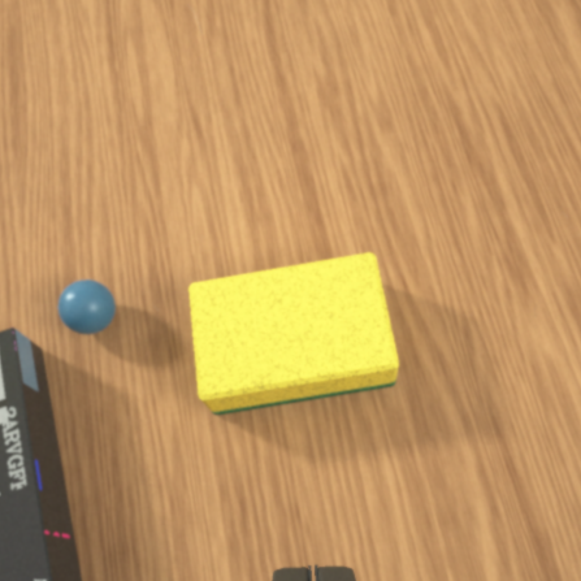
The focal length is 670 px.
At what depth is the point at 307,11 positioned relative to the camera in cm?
41.9

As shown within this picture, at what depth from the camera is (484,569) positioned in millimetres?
278

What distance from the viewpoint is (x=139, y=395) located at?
1.070 ft

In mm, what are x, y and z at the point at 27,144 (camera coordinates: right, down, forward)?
(-155, -86, 399)

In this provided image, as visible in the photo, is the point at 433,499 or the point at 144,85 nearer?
the point at 433,499

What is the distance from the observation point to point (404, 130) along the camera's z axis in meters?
0.375

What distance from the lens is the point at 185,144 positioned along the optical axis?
38.7 cm

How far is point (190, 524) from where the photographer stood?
29.8 cm

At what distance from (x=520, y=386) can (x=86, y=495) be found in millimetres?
208

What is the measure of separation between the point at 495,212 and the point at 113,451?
226 millimetres

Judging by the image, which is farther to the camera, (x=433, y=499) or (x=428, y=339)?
(x=428, y=339)

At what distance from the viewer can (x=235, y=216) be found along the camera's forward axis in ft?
1.192

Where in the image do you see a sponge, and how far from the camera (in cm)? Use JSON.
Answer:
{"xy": [291, 334], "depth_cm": 29.9}

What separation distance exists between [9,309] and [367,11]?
27.3 centimetres

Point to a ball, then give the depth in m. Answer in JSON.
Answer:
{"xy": [86, 307], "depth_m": 0.321}

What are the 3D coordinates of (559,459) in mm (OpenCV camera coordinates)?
(119, 75, 294)

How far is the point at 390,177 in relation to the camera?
363mm

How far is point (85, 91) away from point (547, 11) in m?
0.280
